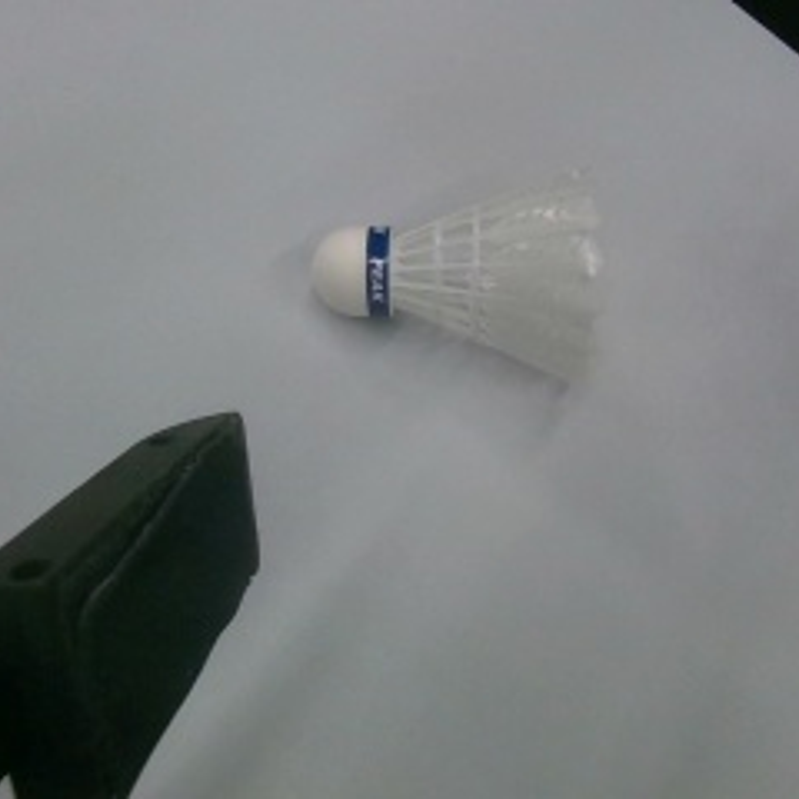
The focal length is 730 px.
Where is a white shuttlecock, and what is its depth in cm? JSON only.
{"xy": [491, 271], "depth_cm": 19.3}
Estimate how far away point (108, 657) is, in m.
0.065
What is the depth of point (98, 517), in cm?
6.9
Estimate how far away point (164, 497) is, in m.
0.076
